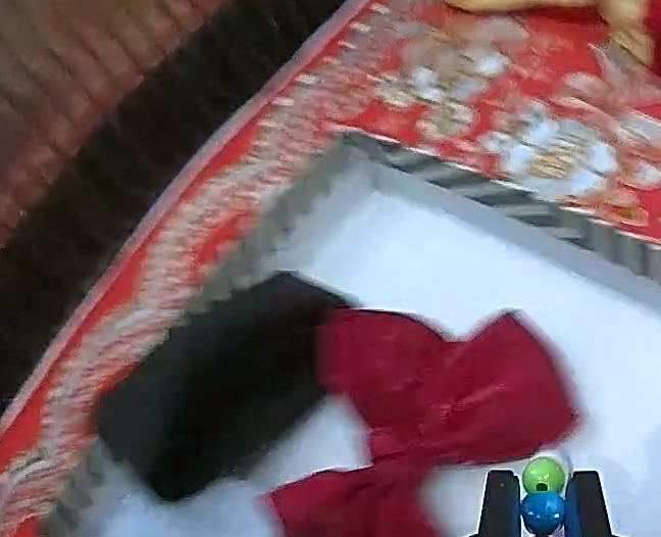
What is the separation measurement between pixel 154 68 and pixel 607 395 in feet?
1.372

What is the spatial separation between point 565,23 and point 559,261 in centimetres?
16.3

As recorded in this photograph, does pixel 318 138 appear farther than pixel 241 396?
Yes

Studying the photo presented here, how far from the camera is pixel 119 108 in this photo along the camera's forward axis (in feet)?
1.527

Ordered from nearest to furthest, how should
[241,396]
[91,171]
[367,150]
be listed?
[241,396] < [367,150] < [91,171]

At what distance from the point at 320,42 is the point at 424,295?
241mm

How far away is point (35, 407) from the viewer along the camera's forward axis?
354mm

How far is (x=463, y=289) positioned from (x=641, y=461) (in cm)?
9.6

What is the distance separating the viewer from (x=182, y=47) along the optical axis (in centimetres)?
47.8

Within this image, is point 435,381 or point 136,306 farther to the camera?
point 136,306

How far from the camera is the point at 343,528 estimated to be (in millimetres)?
185

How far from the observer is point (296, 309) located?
23.3 centimetres

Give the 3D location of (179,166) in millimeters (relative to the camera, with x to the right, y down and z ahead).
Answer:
(-130, -84, 514)

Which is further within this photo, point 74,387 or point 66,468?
point 74,387

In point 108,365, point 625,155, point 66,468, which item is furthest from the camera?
point 108,365

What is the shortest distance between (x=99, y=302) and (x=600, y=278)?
0.291m

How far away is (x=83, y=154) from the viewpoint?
45.9 cm

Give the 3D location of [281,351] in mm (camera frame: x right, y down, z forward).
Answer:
(-18, 29, 226)

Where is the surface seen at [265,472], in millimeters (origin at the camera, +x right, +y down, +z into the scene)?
(-28, 77, 237)

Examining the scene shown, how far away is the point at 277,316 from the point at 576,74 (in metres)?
0.183

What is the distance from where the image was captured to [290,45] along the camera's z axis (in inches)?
21.02

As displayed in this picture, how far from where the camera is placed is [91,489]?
0.252m

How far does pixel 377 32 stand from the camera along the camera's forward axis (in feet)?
1.267
